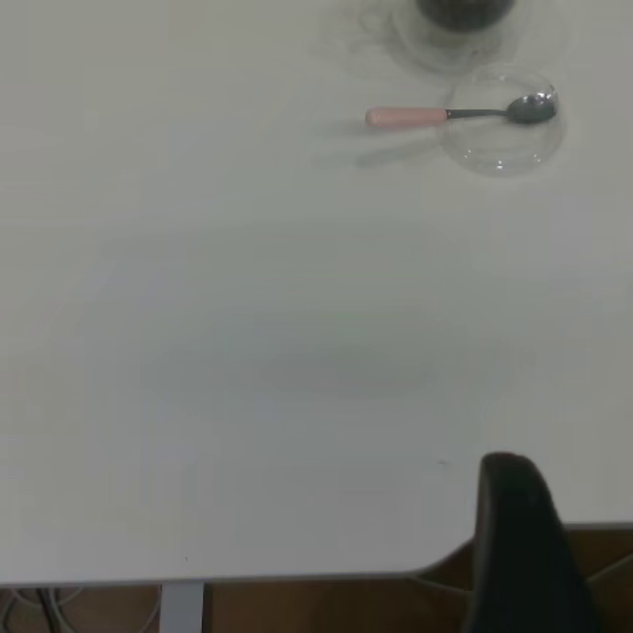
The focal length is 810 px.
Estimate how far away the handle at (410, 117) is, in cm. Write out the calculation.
Real size ≈ 5.7 cm
Opposite edges: (365, 117), (447, 117)
Size in pixels = 447 - 365 = 82 px
Depth = focal length * real size / size in pixels = 810 * 5.7 / 82 = 56.3 cm
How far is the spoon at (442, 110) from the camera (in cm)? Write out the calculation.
Real size ≈ 13.1 cm
Opposite edges: (367, 113), (555, 107)
Size in pixels = sqrt((555 - 367)^2 + (113 - 107)^2) = 188 px
Depth = focal length * real size / size in pixels = 810 * 13.1 / 188 = 56.4 cm
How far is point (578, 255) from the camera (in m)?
0.519
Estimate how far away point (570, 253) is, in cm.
52.0
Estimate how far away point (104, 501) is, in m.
0.452
